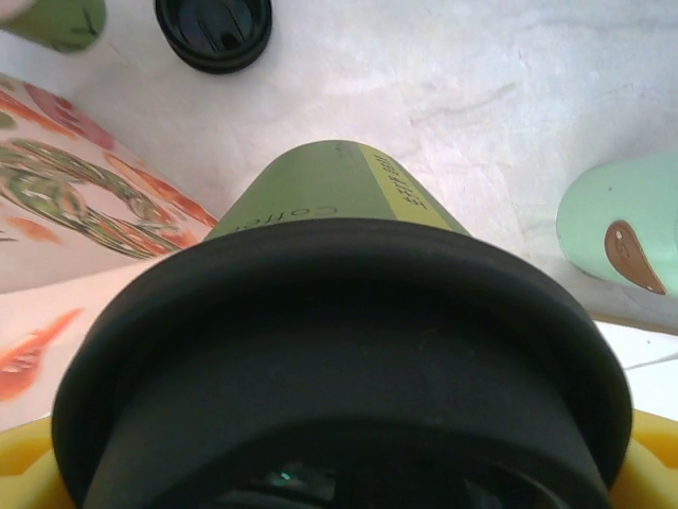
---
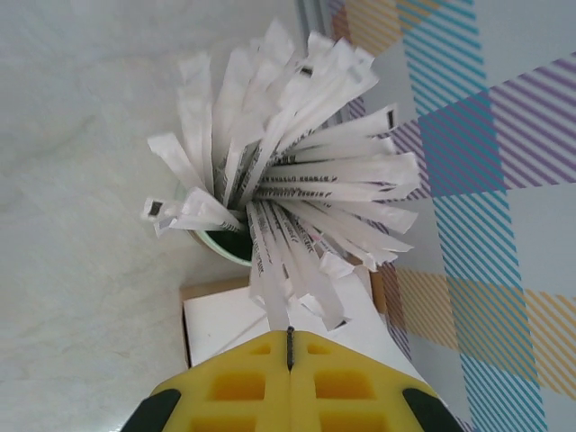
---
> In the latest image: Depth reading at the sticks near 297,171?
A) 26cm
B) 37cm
A
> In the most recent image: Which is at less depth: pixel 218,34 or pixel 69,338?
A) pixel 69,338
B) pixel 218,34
A
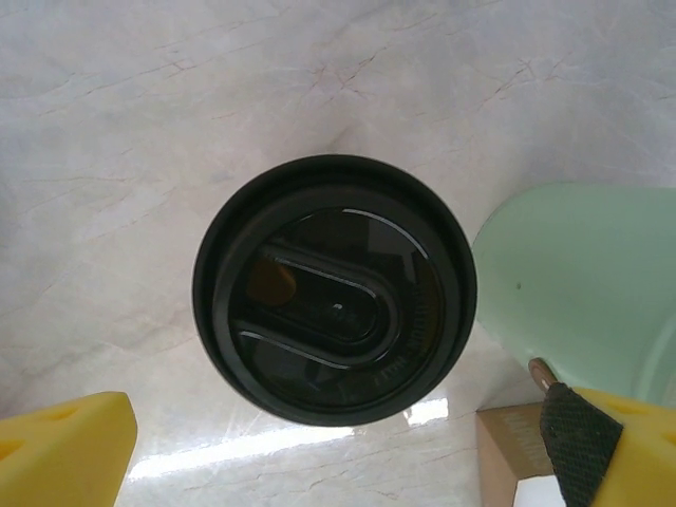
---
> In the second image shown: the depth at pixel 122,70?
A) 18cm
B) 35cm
B
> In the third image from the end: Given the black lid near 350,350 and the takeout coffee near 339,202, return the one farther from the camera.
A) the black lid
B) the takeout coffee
B
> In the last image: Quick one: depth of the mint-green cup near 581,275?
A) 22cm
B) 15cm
B
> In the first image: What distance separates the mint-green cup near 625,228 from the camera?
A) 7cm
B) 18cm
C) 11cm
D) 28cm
D
